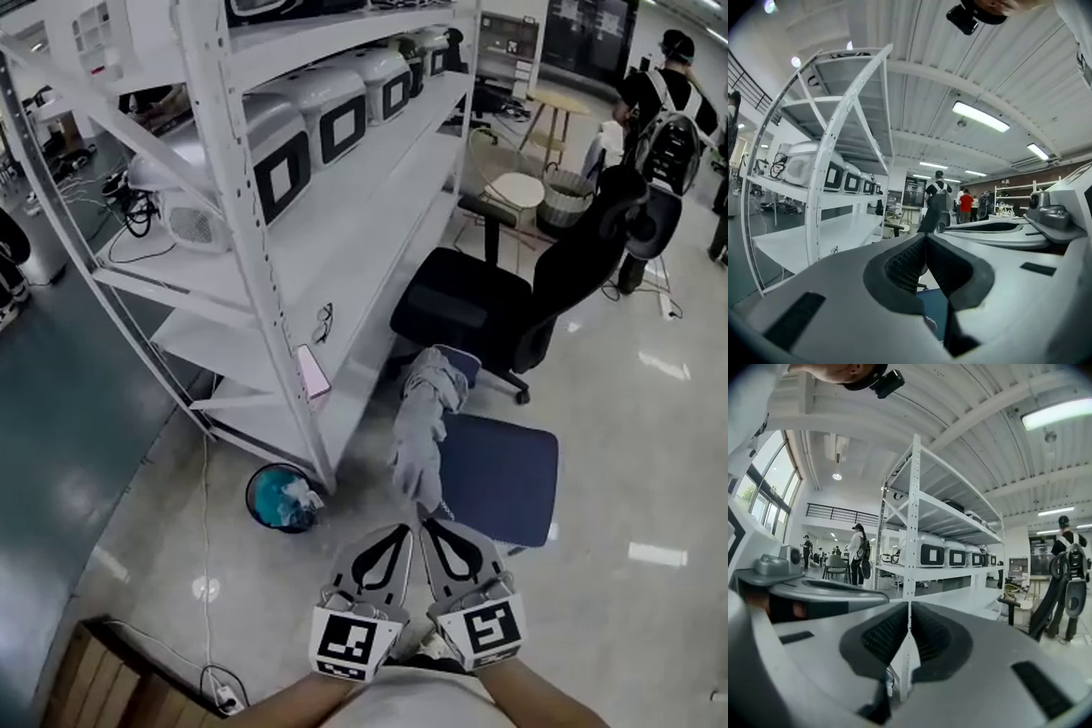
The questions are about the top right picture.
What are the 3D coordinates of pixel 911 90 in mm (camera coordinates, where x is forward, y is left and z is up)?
(1605, 27, 1679)

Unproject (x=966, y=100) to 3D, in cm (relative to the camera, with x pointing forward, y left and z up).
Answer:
(152.8, -100.5, 152.7)

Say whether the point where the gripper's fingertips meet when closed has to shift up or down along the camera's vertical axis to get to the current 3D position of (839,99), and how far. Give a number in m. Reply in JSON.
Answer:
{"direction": "up", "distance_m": 0.407}

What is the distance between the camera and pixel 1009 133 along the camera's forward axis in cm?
188.9

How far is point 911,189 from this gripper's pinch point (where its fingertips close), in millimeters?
5368

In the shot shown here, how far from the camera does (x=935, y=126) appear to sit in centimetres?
255.4

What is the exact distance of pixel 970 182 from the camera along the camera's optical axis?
5191 millimetres

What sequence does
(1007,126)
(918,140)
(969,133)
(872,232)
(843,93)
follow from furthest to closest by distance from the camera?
(918,140)
(969,133)
(1007,126)
(872,232)
(843,93)

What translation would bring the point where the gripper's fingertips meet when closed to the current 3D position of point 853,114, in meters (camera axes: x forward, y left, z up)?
(0.333, 0.299, 0.369)

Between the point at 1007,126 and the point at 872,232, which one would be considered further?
the point at 1007,126

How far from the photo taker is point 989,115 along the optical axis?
1.34 m

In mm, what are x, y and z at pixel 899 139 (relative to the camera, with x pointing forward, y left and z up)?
(3559, 398, 1452)

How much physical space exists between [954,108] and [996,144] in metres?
2.19

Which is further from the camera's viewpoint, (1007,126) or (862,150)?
(1007,126)

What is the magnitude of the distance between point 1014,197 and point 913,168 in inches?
190.51

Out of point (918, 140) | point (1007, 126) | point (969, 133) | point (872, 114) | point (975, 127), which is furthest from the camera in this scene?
point (918, 140)

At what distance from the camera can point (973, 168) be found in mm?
4498

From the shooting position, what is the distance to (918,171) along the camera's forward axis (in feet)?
17.50

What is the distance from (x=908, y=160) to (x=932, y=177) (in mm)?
1469

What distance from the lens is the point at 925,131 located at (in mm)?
2853

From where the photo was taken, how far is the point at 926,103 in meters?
1.87

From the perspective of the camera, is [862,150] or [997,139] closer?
[862,150]

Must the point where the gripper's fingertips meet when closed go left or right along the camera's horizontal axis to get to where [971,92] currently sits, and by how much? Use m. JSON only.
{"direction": "right", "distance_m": 0.865}

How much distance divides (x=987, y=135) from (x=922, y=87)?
2070 millimetres

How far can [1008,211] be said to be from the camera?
7.199 ft

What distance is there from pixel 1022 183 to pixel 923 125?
15.283ft

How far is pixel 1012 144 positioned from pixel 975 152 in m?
1.25
